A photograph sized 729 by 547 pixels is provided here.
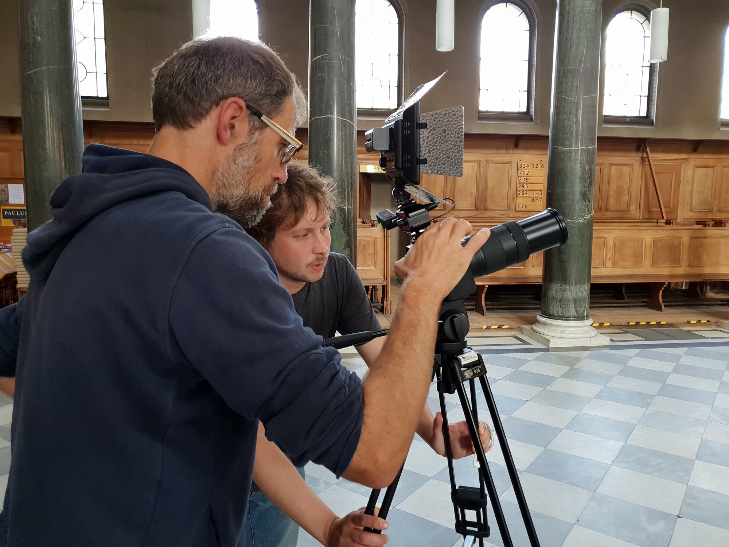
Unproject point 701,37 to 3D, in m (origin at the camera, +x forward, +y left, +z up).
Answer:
(10.13, -6.48, 4.54)

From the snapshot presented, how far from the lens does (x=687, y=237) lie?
25.2ft

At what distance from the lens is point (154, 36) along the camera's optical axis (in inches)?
358

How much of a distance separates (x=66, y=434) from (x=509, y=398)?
3769 millimetres

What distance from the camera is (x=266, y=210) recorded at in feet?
4.63

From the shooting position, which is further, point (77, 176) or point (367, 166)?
point (367, 166)

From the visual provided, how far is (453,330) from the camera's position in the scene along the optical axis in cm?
112

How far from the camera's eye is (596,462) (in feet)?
9.95

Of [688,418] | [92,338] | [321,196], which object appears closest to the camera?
[92,338]

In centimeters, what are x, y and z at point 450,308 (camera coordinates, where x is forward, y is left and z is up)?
(111, -18, -7)

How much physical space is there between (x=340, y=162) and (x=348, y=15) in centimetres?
132

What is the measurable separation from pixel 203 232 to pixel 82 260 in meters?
0.17

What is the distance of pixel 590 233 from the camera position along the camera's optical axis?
575 centimetres

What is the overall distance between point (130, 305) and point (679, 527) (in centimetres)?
270

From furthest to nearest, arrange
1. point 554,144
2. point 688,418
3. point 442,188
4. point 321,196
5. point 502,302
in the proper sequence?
point 442,188, point 502,302, point 554,144, point 688,418, point 321,196

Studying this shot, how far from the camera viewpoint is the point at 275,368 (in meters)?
0.69

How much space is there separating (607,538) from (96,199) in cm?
250

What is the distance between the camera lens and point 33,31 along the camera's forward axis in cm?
443

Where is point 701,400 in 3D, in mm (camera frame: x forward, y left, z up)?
(4035, -2582, -975)

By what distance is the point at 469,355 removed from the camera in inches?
47.0

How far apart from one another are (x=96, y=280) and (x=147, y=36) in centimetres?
995

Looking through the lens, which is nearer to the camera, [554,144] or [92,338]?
[92,338]

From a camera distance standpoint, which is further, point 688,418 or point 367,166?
point 367,166
